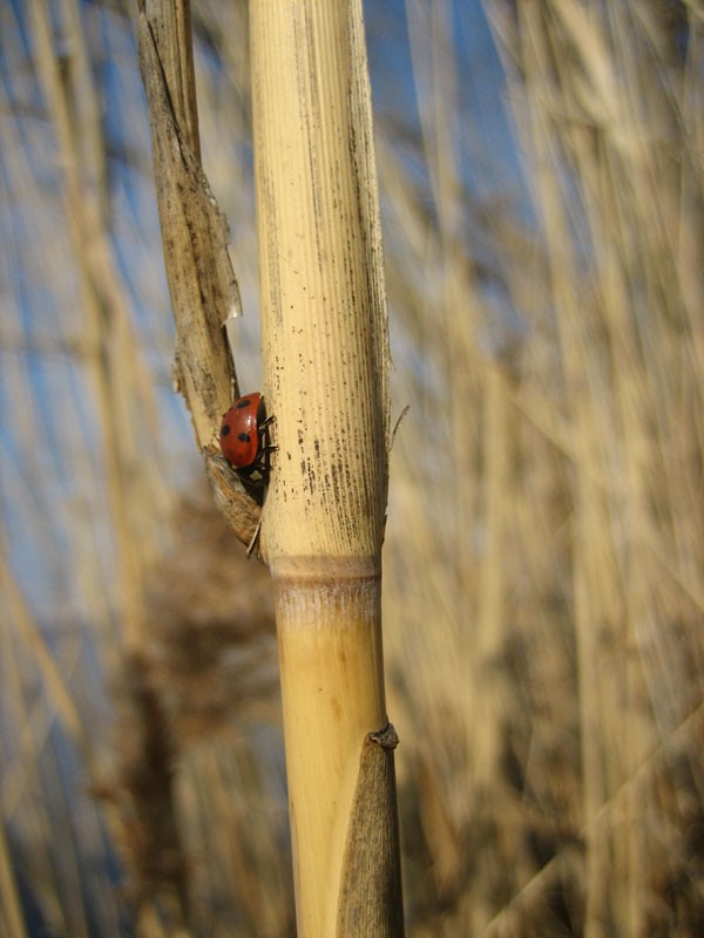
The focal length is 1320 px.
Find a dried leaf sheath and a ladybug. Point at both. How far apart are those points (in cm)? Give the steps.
Dried leaf sheath: at (191, 258), depth ≈ 11.5 cm
Ladybug: at (246, 436), depth ≈ 11.1 cm
Gap across the image ≈ 1.7 cm
Depth gap = 11.5 - 11.1 = 0.4 cm
Total distance = √(gap across the image² + depth gap²) = √(1.7² + 0.4²) = 1.7 cm
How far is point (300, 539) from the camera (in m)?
0.106
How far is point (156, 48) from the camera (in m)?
0.114
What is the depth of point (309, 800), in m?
0.106
